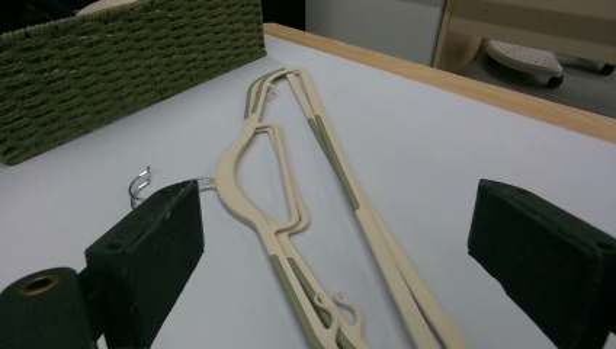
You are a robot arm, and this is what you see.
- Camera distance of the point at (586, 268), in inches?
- 2.4 inches.
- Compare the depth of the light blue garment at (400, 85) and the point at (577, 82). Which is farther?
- No light blue garment in view, so I can't say.
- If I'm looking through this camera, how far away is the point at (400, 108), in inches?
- 15.3 inches.
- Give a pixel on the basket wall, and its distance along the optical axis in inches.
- (131, 66), 15.0 inches
